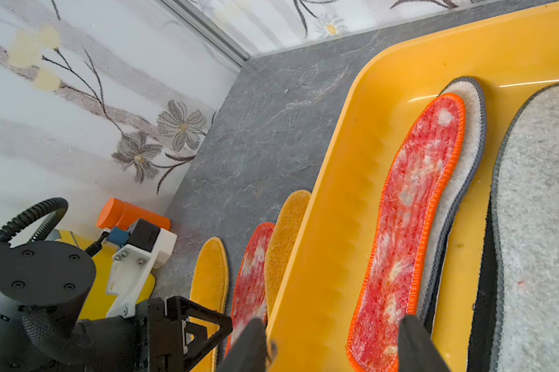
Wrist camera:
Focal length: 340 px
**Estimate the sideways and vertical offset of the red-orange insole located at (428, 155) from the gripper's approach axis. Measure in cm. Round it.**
Right 9cm; down 6cm.

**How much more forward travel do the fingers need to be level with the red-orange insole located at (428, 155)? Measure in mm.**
218mm.

